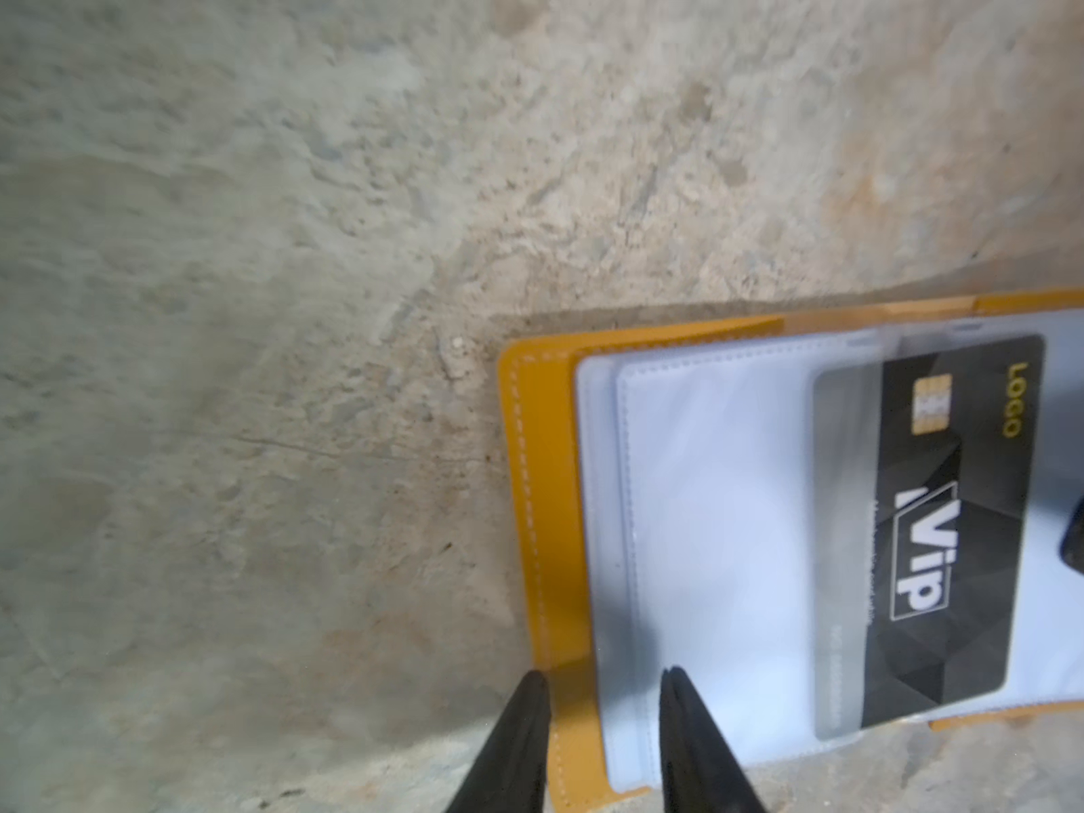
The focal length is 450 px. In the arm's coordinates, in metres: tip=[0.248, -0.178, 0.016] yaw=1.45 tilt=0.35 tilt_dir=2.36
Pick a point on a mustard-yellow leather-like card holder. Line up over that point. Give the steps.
Mustard-yellow leather-like card holder: at (538, 494)
Where the gripper would land: (604, 676)
Error right in the image ≈ -0.013 m
Error up in the image ≈ 0.039 m
Image right, in the arm's axes = (cos(yaw), sin(yaw)) = (cos(1.45), sin(1.45)) = (0.121, 0.993)
Image up, in the arm's axes = (-sin(yaw), cos(yaw)) = (-0.993, 0.121)
Move = error right × image right + error up × image up = -0.013 × (0.121, 0.993) + 0.039 × (-0.993, 0.121) = (-0.040, -0.008) m
Target = tip + move = (0.248, -0.178) + (-0.040, -0.008) = (0.208, -0.186) m
Length of the move = √((-0.040)² + (-0.008)²) = 0.041 m
Lined up before moving (within 0.02 m)? 0.041 ≥ 0.02, so no
